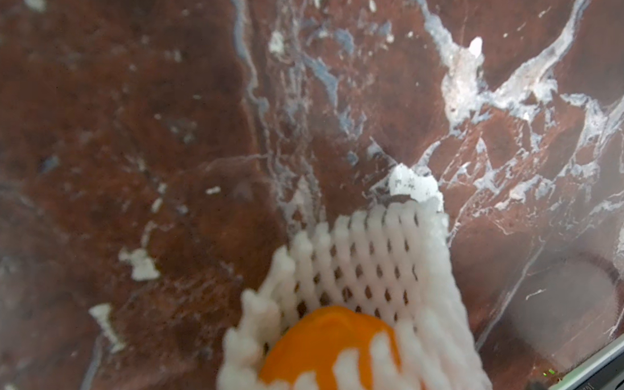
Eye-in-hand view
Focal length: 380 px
The photo places pixel (58,225) at a depth of 8.0 cm.
In this image, the depth of pixel (536,72) is roughly 11.6 cm.
Between pixel (587,240) and pixel (610,95), the lens is nearest to pixel (610,95).
The depth offset of pixel (509,371) relative to pixel (177,28) is 11.1 cm.
